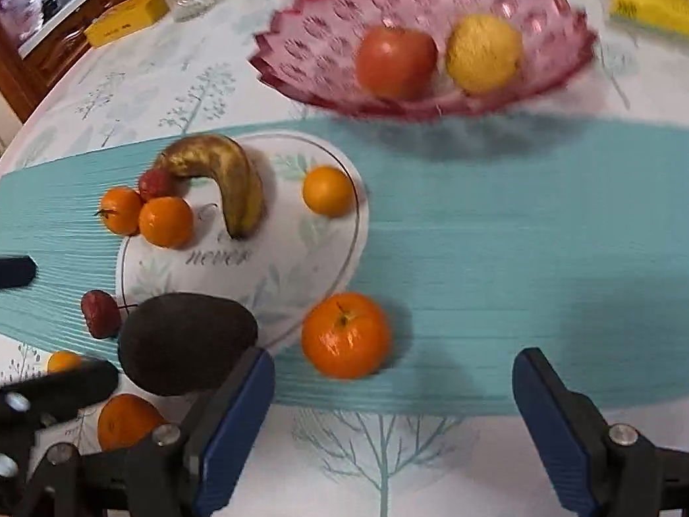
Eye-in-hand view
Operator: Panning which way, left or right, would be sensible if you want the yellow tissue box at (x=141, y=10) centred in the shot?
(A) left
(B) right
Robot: A
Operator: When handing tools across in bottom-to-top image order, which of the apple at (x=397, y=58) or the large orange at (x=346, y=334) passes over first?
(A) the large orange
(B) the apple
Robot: A
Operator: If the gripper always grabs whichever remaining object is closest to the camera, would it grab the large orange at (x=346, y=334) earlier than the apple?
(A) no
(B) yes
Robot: B
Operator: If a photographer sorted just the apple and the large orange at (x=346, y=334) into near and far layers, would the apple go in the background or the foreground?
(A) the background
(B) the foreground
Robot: A
